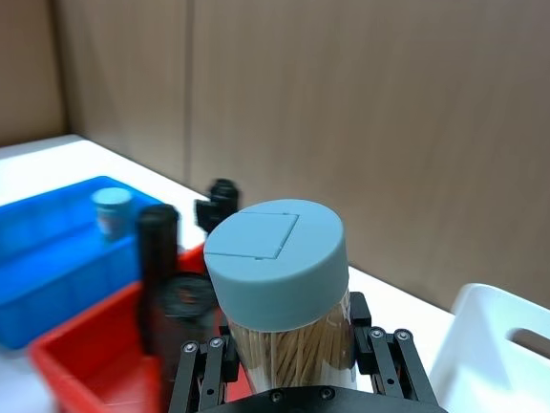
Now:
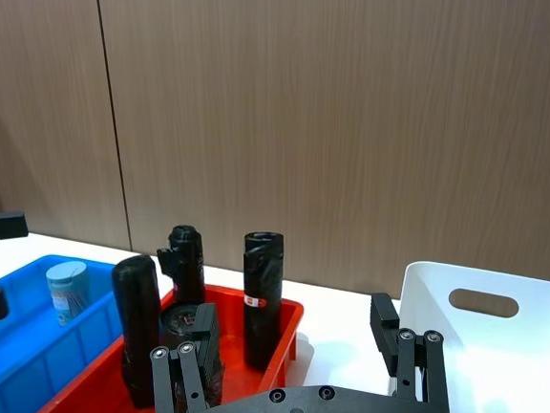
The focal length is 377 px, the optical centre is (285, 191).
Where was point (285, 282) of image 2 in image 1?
hidden
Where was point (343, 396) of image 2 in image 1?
on the gripper
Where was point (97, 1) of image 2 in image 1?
out of view
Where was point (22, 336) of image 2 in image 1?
[66, 247]
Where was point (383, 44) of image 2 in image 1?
[514, 5]
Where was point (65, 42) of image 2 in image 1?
out of view
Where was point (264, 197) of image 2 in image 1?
[324, 163]
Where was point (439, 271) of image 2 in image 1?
[506, 301]
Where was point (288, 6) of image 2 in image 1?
out of view
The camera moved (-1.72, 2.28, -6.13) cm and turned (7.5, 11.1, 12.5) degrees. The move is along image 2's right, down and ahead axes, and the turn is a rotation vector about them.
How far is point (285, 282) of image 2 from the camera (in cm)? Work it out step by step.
Same point in image 1: hidden, so can't triangulate
Estimated depth ≈ 65.7 cm
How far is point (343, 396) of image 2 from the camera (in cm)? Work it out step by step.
Same point in image 1: it moves with the camera, so can't triangulate
Estimated depth ≈ 10.6 cm
